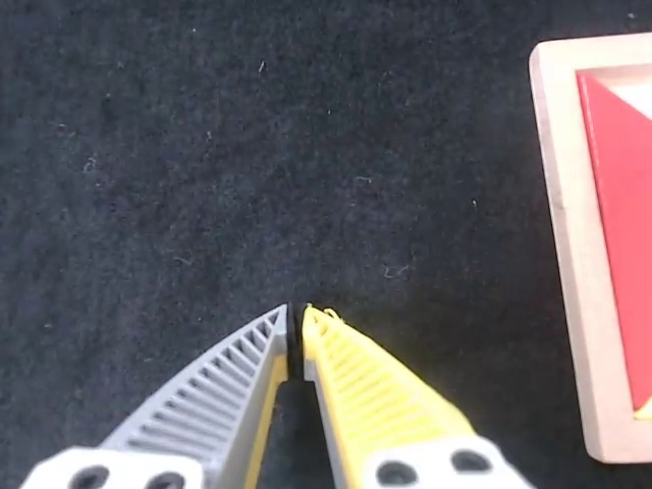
Operator: From this vantage point, how far off is the spot at 444,86? A rough figure will do. Say it as you would aloud.
Robot: Fifteen centimetres.
Operator: How much more depth does the spot at 585,38 have than the spot at 115,453? A rough figure will do. Say it as you would aloud.
Robot: Eight centimetres.
Operator: Estimate how far from the lens the spot at 165,436 is. A rough figure will do. Say it as you would aloud.
Robot: Eight centimetres.
Operator: Please report the distance between the lens and the spot at 476,174. A rough figure will do. Say it as you would aloud.
Robot: Fifteen centimetres.
